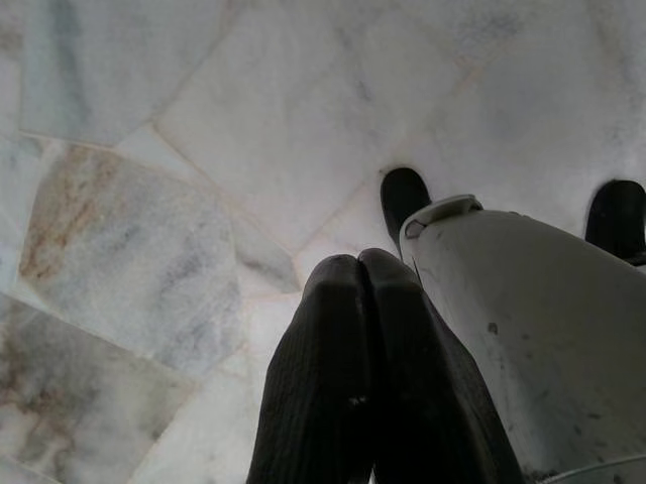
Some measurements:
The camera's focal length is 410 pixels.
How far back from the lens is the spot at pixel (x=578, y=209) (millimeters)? It's 601mm away.
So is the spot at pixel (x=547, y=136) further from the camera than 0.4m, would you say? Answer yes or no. yes
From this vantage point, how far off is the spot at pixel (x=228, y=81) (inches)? Estimated at 25.3in.
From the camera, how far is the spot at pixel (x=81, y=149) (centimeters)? Somewhere near 69.8cm.
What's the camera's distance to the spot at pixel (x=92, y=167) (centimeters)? It's about 69.9cm away.
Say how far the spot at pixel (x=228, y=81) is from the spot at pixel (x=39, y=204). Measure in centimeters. That's roughly 41.4cm.
